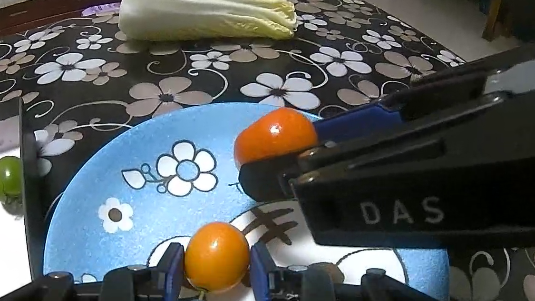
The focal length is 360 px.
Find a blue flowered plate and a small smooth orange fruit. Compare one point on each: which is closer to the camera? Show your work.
Blue flowered plate: pixel (85, 204), depth ≈ 18.2 cm
Small smooth orange fruit: pixel (217, 262), depth ≈ 14.6 cm
Depths: 14.6 < 18.2
Answer: small smooth orange fruit
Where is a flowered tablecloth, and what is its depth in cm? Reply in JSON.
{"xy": [170, 79], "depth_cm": 32.5}
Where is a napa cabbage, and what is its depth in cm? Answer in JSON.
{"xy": [204, 6], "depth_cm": 34.5}
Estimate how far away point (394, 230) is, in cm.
6.9
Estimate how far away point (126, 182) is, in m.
0.206
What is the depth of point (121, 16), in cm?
34.2
